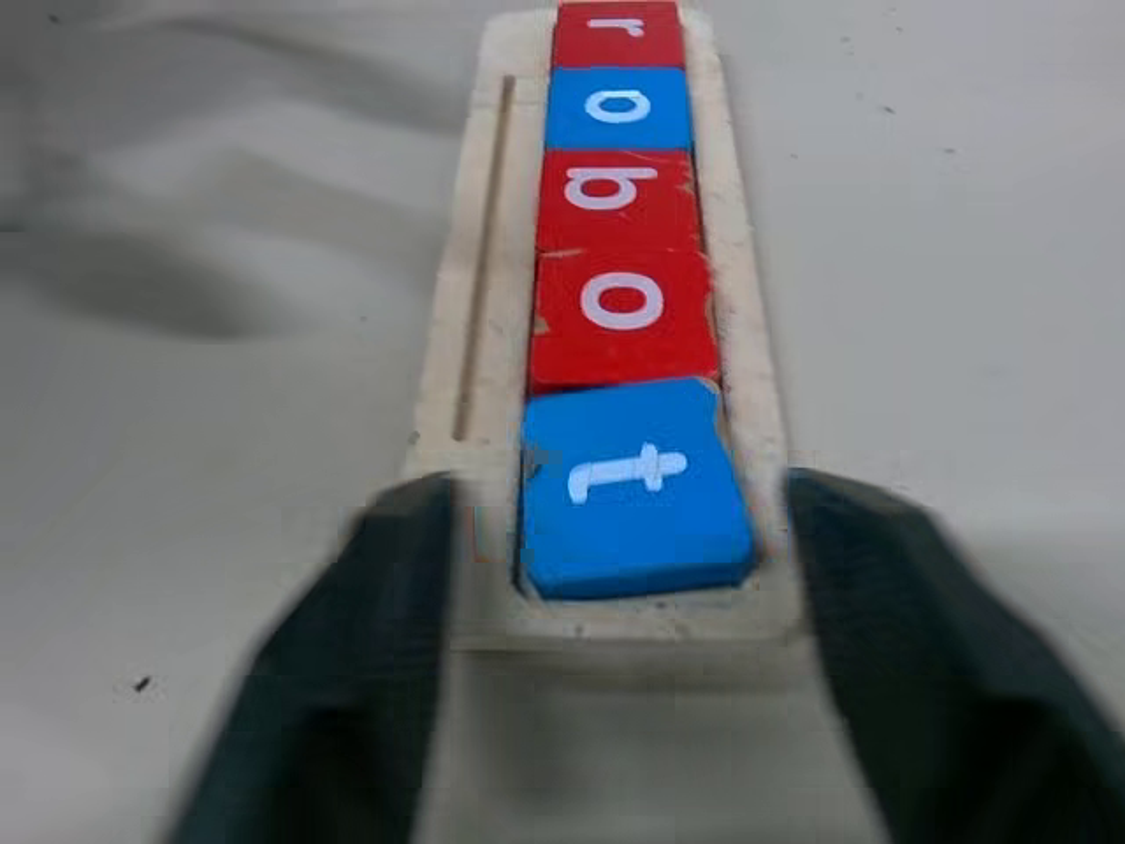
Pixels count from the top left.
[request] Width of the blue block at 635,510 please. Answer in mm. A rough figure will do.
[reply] Approx. 30 mm.
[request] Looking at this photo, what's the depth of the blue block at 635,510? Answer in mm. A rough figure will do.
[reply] Approx. 95 mm.
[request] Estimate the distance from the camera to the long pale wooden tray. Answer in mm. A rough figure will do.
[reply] Approx. 114 mm.
